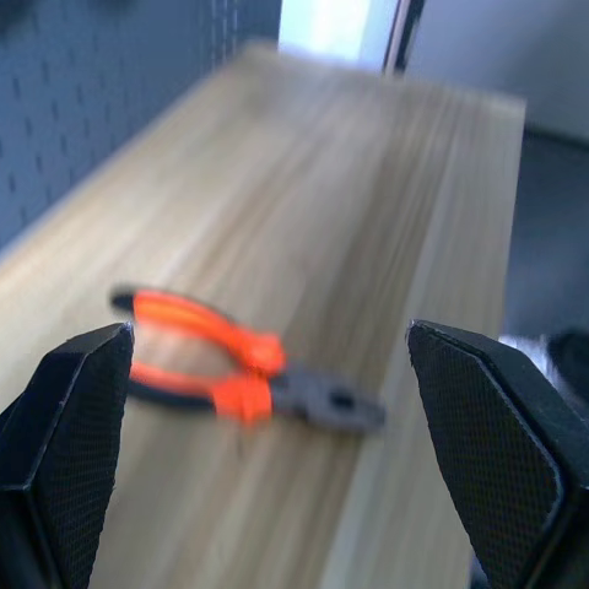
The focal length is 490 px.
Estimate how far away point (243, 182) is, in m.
0.36
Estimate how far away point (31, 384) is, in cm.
7.4
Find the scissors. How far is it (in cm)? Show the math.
Position in the image: (269, 385)
Opposite edges: (233, 418), (254, 332)
Apparent size = √((254 − 233)² + (418 − 332)²) = 89 px
Actual size ≈ 4.6 cm
Distance = focal length × actual size ÷ apparent size = 490 × 4.6 ÷ 89 = 25.3 cm
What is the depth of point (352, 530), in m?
0.21
